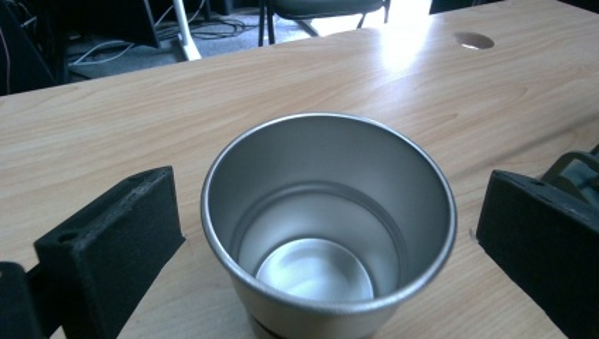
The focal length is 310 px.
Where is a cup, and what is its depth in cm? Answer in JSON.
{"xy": [325, 226], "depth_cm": 16.3}
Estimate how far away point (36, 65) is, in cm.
110.6
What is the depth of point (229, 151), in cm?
10.8
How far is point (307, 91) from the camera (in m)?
0.286
